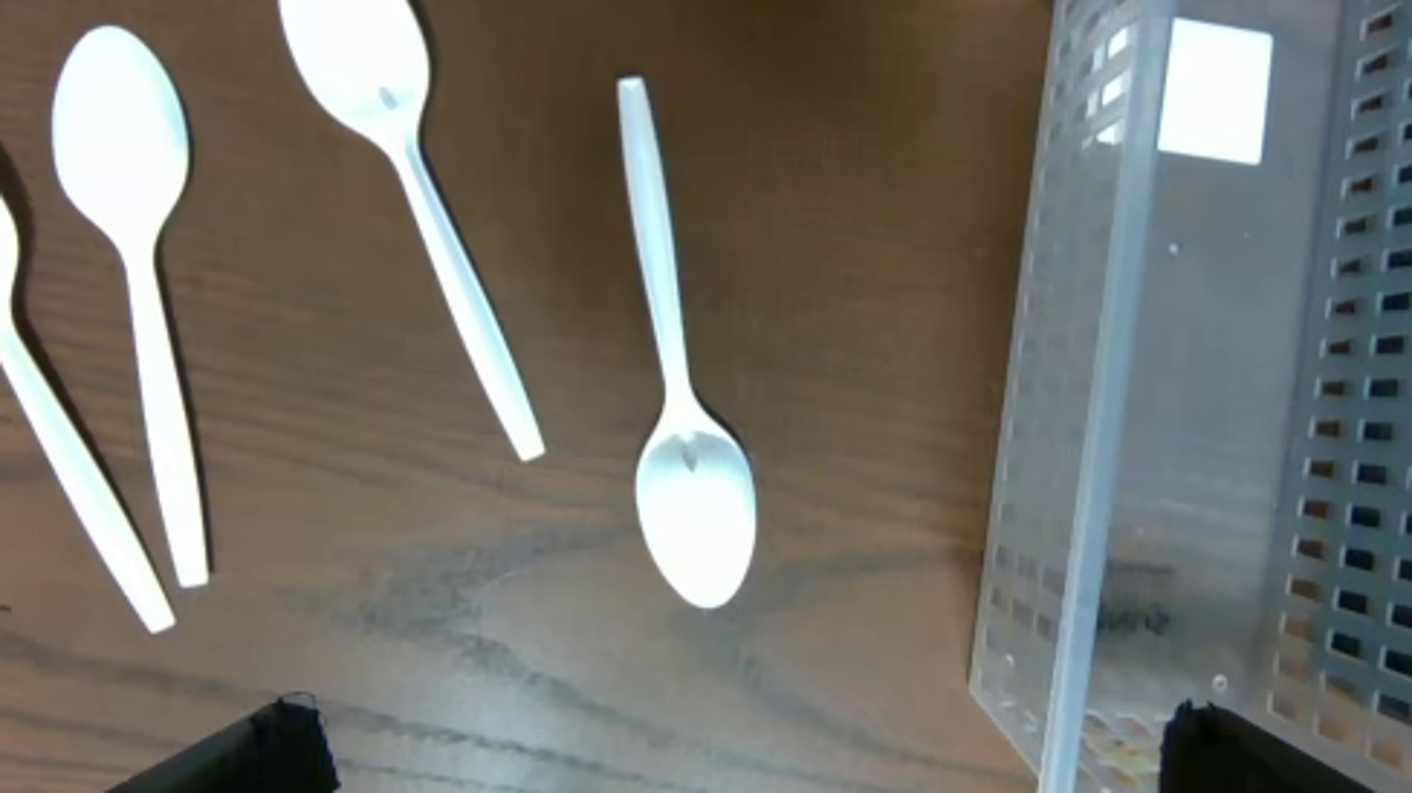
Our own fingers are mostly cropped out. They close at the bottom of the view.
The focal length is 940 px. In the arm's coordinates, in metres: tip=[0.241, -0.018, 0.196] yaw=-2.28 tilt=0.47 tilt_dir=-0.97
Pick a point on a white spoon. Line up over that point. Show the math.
White spoon: pixel (692, 464)
Going straight down, the gripper lands at: (647, 525)
Offset right in the picture ~ 0.015 m
Offset up in the picture ~ 0.019 m
Picture right, in the arm's axes = (cos(yaw), sin(yaw)) = (cos(-2.28), sin(-2.28)) = (-0.651, -0.759)
Picture up, in the arm's axes = (-sin(yaw), cos(yaw)) = (0.759, -0.651)
Move = offset right * picture right + offset up * picture up = 0.015 * (-0.651, -0.759) + 0.019 * (0.759, -0.651) = (0.005, -0.024) m
Goal = tip + move = (0.241, -0.018) + (0.005, -0.024) = (0.246, -0.042) m
Distance to move = sqrt(0.005**2 + (-0.024)**2) = 0.025 m
Lined up to begin with (within 0.02 m)? 0.025 >= 0.02, so no
